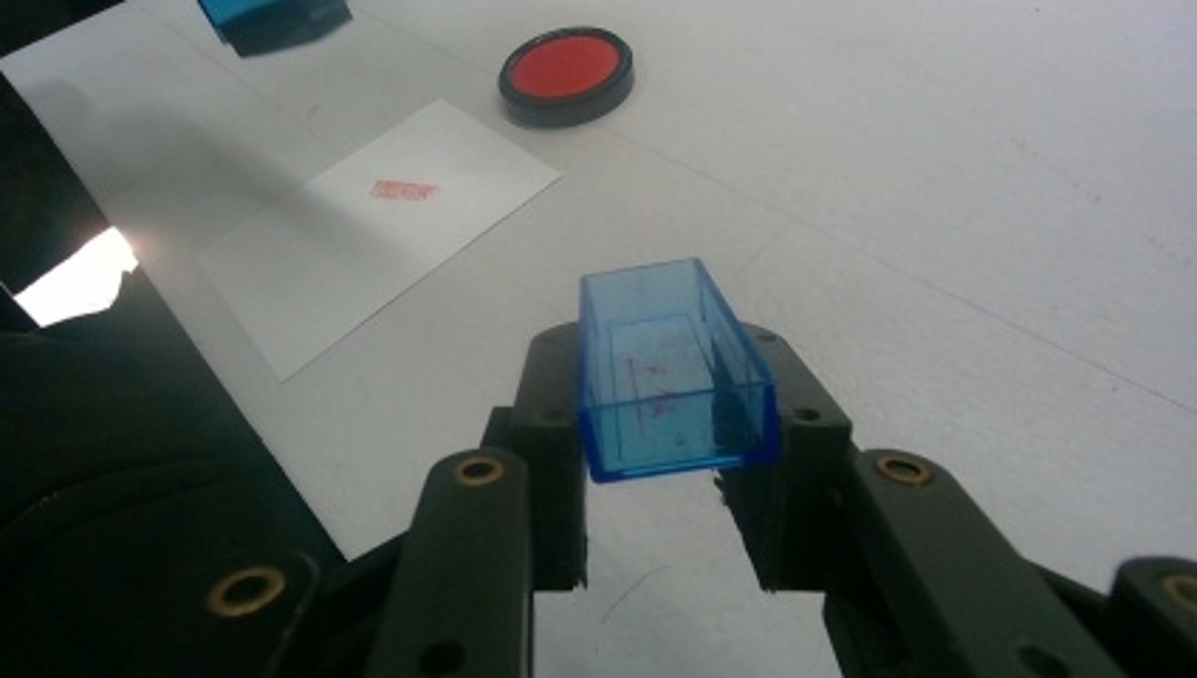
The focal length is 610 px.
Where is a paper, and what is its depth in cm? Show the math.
Location: (345, 244)
Edges: (239, 319), (492, 134)
Apparent size = sqrt((492 - 239)^2 + (319 - 134)^2) = 313 px
Physical size ≈ 14.4 cm
Distance from the camera = focal length * physical size / apparent size = 610 * 14.4 / 313 = 28.1 cm
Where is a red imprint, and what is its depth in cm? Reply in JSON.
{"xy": [388, 190], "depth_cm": 29.3}
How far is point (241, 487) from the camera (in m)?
0.215
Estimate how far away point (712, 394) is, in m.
0.080
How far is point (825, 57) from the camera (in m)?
0.294
